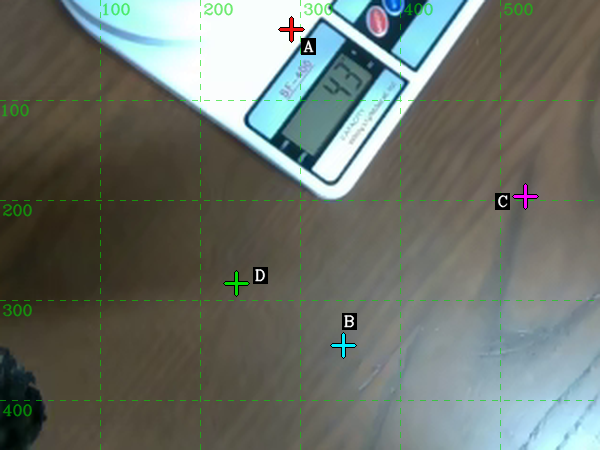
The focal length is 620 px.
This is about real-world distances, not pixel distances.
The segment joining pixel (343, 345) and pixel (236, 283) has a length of 0.060 m.
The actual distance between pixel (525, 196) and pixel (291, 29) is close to 0.146 m.
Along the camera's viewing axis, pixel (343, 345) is 0.303 m out.
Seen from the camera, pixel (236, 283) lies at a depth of 0.309 m.
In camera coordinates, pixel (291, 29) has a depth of 0.302 m.
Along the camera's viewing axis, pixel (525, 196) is 0.311 m out.
